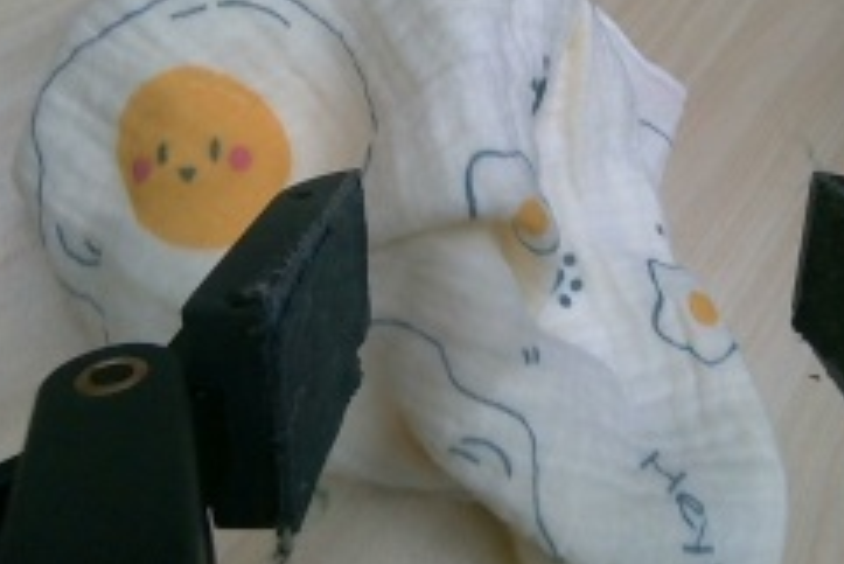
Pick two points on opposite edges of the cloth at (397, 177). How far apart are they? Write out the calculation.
Physical span ~ 16.4 cm
Edge pixels: (101, 0), (754, 391)
Span in pixels = sqrt((754 - 101)**2 + (391 - 0)**2) = 761 px
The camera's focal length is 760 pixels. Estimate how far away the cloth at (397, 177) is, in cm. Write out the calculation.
Depth = focal length * physical span / span in pixels = 760 * 16.4 / 761 = 16.4 cm
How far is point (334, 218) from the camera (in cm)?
9.0
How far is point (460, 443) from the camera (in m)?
0.130
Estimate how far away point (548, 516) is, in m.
0.132
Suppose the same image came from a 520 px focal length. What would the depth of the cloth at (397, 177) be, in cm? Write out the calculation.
Depth = focal length * physical span / span in pixels = 520 * 16.4 / 761 = 11.2 cm
